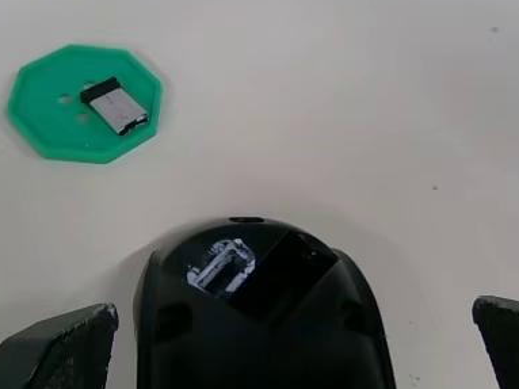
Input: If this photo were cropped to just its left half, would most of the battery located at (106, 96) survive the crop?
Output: yes
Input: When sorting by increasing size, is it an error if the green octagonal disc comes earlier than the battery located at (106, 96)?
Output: yes
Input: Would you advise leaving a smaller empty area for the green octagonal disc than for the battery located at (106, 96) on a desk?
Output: no
